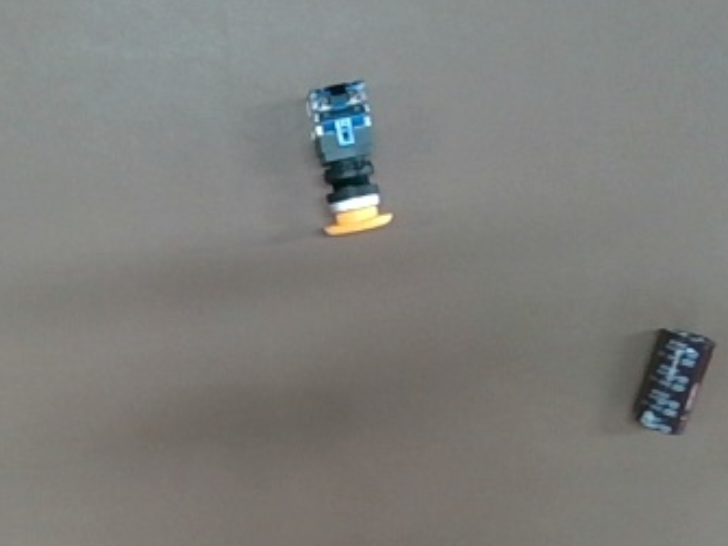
distant one of point [587, 486], point [14, 320] = point [587, 486]
point [42, 447] observed depth = 50.8 centimetres
measured distance point [587, 486] to point [14, 320] = 38.8 centimetres
point [481, 392] depth estimate = 54.7 centimetres
point [298, 301] depth value = 51.7 centimetres
